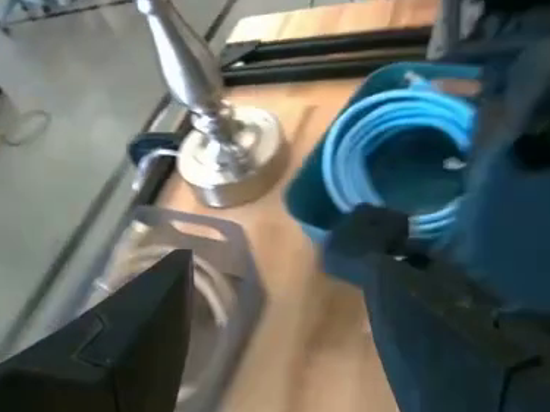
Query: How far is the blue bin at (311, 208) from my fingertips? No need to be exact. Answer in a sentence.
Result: Measured at the fingertips, my distance to the blue bin is 31 centimetres.
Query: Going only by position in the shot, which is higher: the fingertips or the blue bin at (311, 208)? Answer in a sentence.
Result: In the shot, the blue bin at (311, 208) appears higher than the fingertips.
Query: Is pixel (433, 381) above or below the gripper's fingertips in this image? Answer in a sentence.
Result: In the image, pixel (433, 381) is below the gripper's fingertips.
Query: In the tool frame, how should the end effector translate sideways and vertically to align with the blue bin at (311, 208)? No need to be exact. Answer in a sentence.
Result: The alignment correction needed for the blue bin at (311, 208) in the gripper's own frame is 5 centimetres to the right and 10 centimetres down.
